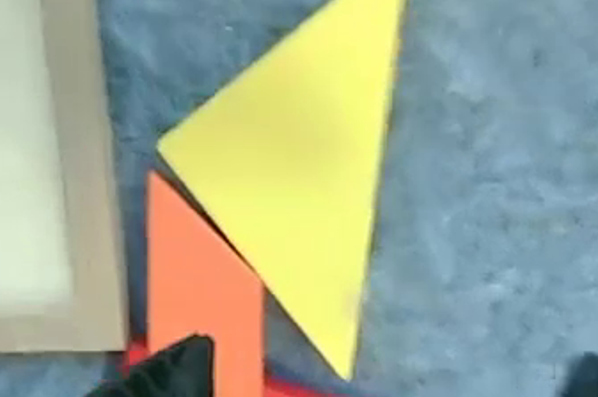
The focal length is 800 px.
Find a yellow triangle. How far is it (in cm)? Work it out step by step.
Position in the image: (281, 155)
Edges: (167, 133), (378, 163)
Span in the image = √((378 - 167)² + (163 - 133)²) = 213 px
Actual span ≈ 5.1 cm
Distance = focal length · actual span / span in the image = 800 · 5.1 / 213 = 19.2 cm
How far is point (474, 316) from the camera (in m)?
0.196
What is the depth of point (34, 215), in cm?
20.2
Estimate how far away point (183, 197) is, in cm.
19.8
